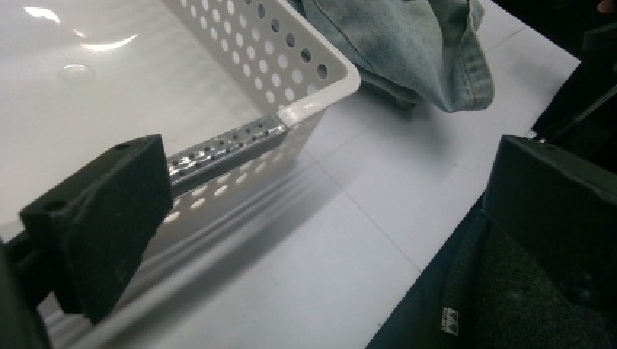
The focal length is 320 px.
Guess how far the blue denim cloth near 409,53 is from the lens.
Roughly 0.243m.
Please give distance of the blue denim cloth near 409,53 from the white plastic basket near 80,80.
Roughly 0.236m.
